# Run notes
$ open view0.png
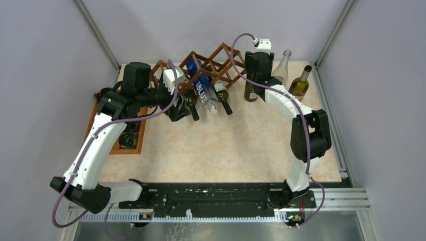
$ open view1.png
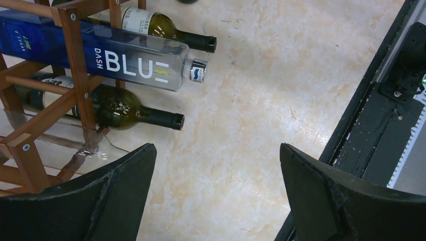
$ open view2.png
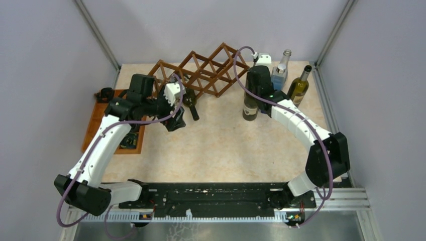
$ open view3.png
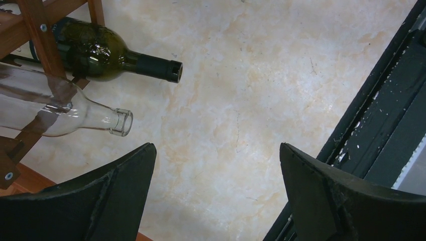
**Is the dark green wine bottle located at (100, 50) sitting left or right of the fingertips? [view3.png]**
left

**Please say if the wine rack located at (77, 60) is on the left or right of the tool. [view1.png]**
left

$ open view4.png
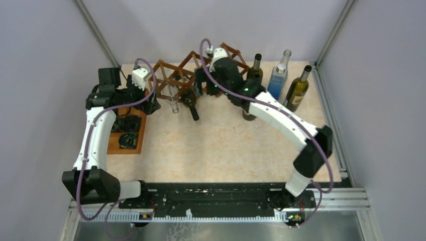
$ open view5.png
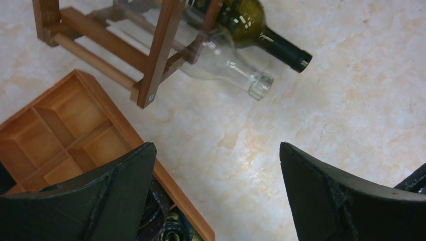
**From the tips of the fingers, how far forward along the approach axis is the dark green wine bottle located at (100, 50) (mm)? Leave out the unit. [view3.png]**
161

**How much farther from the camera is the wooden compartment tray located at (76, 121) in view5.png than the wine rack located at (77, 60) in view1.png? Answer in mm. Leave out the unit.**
97

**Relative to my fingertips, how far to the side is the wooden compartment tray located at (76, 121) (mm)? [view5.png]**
left: 241

